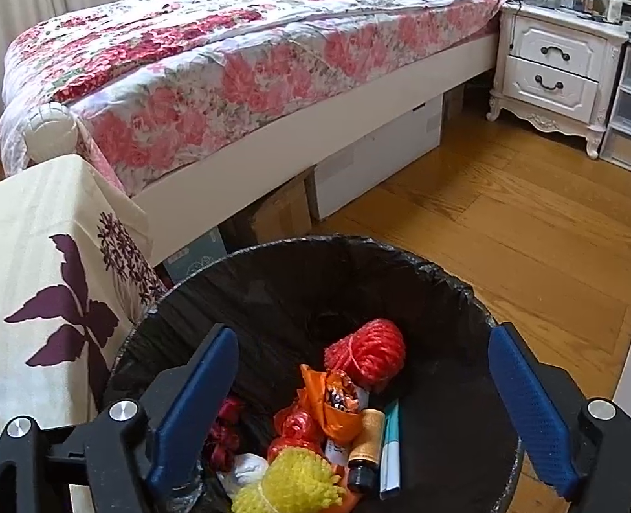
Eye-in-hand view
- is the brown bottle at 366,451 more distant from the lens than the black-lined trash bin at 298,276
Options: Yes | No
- No
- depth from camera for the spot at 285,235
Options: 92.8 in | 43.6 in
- 43.6 in
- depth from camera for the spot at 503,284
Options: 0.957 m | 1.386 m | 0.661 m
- 0.957 m
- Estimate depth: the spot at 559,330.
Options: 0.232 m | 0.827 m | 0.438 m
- 0.827 m
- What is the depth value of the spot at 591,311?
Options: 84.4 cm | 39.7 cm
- 84.4 cm
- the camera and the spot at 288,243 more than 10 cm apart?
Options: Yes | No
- Yes
